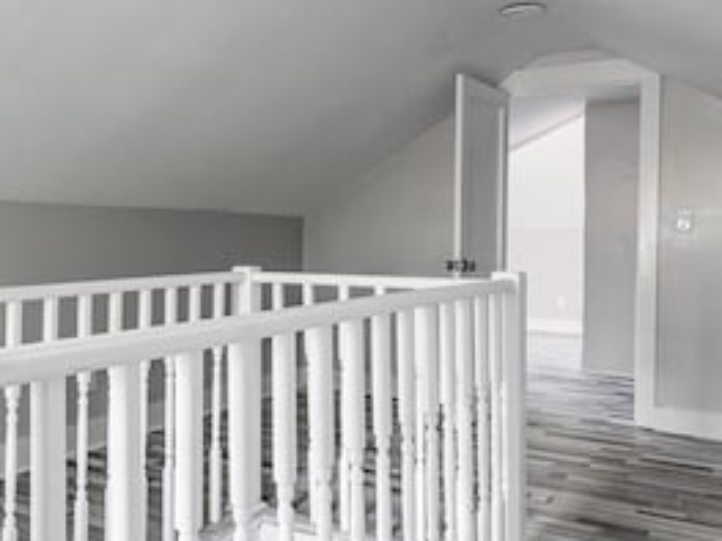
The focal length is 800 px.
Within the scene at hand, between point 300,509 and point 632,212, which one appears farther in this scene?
point 632,212

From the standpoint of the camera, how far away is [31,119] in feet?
9.39

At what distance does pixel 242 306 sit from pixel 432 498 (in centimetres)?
118

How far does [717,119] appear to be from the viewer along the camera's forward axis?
15.5 ft

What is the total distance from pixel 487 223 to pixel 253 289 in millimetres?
1743

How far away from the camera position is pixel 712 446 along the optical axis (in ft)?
15.1

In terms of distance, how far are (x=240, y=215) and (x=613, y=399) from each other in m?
2.66

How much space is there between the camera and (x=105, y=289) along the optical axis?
2474mm

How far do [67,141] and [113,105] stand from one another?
26 cm

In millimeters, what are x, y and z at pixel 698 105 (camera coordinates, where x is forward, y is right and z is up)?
(4769, 1759, 910)

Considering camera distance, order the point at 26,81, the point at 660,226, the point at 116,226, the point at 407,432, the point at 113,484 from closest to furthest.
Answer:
the point at 113,484 < the point at 407,432 < the point at 26,81 < the point at 116,226 < the point at 660,226

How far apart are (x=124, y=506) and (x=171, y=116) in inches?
104

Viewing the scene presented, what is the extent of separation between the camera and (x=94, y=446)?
374cm

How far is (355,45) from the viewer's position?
377cm

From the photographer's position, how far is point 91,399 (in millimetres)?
3645

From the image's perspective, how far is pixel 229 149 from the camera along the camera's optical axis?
4.03m

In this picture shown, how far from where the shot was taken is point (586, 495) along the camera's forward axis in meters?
3.60

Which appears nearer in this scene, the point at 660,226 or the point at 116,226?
the point at 116,226

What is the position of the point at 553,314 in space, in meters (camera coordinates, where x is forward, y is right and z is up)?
(9.13, 1.92, -0.43)

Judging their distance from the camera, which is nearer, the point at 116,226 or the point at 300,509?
the point at 300,509

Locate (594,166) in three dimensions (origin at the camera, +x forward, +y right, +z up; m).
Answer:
(6.58, 1.70, 0.82)

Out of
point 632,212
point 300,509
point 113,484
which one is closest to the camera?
point 113,484

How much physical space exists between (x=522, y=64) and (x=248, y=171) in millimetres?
1842
